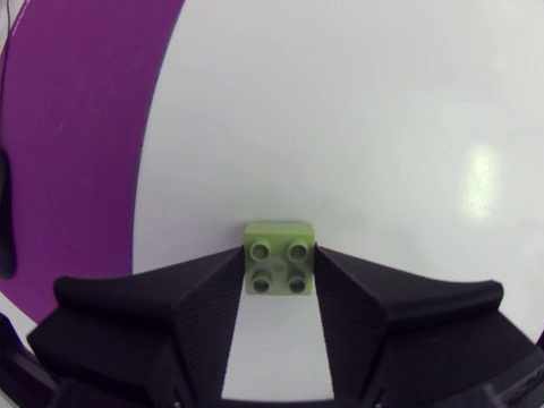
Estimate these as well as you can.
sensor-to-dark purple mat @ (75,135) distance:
13.0 cm
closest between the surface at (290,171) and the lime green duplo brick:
the lime green duplo brick
